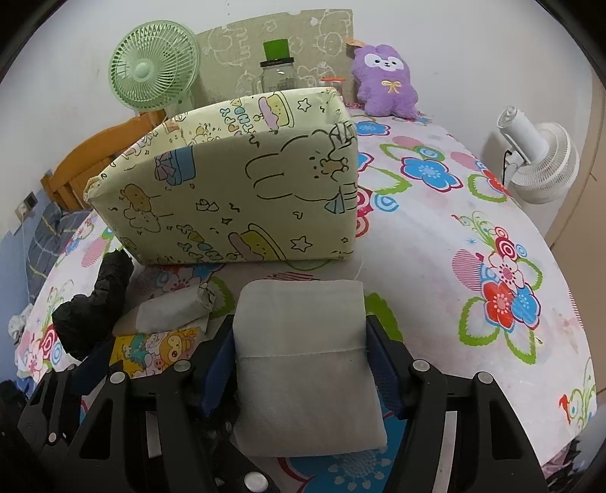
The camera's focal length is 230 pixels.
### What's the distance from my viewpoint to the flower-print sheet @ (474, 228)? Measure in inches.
Roughly 6.9 in from the viewpoint.

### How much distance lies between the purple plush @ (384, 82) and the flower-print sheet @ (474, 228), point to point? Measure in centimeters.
That's roughly 38.9 cm.

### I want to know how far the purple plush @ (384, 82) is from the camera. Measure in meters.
Close to 0.362 m.

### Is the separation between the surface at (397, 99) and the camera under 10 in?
nope

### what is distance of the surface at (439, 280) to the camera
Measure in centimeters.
Estimated at 14.7 cm.

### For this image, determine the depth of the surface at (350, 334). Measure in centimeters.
10.0 cm, roughly.

